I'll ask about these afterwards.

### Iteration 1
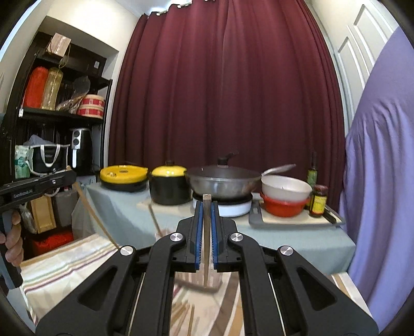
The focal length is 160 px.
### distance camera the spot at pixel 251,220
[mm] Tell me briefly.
Close to 557 millimetres.

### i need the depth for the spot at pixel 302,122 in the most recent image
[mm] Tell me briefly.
It's roughly 839 millimetres from the lens.


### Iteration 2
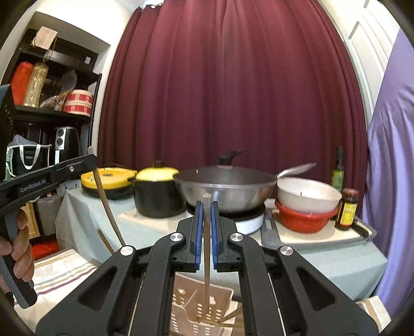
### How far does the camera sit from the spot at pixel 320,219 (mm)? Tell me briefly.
338 millimetres from the camera.


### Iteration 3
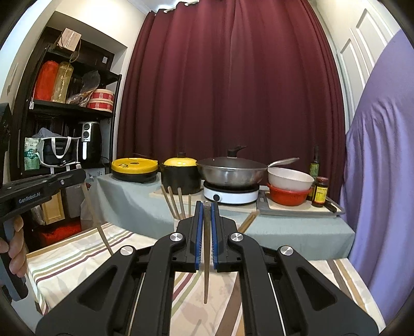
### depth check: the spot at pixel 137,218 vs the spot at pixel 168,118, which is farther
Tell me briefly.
The spot at pixel 168,118 is the more distant one.

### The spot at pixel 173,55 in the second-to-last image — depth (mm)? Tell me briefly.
Roughly 903 millimetres.

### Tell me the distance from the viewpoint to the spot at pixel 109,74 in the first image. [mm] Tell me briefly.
Maybe 1089 millimetres.

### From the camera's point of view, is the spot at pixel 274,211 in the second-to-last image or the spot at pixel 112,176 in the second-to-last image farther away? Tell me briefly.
The spot at pixel 112,176 in the second-to-last image is further away.

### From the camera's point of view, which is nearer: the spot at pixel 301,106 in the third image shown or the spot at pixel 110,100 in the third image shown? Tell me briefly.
That's the spot at pixel 301,106 in the third image shown.

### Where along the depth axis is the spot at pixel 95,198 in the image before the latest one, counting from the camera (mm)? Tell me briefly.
569 millimetres, roughly.

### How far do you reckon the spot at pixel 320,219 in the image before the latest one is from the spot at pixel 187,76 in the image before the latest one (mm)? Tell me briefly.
roughly 963 millimetres

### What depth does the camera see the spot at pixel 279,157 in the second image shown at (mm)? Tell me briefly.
Estimated at 770 millimetres.

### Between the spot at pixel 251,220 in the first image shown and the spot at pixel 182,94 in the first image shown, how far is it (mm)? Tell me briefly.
About 938 millimetres apart.

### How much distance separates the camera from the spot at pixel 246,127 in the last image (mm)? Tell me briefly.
Maybe 995 millimetres.

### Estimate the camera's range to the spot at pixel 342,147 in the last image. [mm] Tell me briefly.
It's roughly 668 millimetres from the lens.

